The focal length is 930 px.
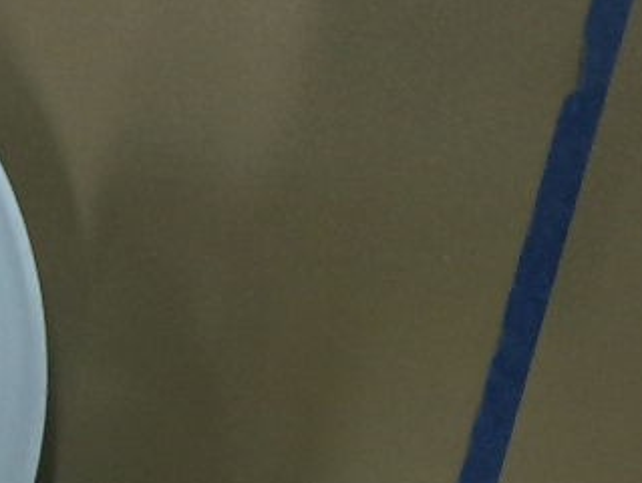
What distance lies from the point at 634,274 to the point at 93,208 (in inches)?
5.52

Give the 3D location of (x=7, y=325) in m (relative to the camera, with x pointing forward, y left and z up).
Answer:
(0.226, 0.078, -0.021)

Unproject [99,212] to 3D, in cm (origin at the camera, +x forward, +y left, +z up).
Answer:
(24.3, 5.9, 0.8)

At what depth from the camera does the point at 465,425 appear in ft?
0.80

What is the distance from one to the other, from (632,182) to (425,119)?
5.4cm

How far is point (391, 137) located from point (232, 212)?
0.149 ft

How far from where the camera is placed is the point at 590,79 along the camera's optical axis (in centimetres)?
24.4

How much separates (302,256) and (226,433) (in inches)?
2.00

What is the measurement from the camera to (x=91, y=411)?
0.24 m

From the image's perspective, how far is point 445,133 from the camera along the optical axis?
243 mm

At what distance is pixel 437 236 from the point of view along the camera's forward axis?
244 millimetres

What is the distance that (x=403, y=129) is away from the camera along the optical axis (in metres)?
0.24

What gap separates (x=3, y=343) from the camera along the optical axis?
0.23 metres

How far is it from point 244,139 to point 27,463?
9.8 centimetres

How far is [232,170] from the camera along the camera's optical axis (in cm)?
24.3

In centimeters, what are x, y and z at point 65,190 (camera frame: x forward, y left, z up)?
(24.3, 6.8, 1.4)

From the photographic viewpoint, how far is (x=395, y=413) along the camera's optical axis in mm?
245

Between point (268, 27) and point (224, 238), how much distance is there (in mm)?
56
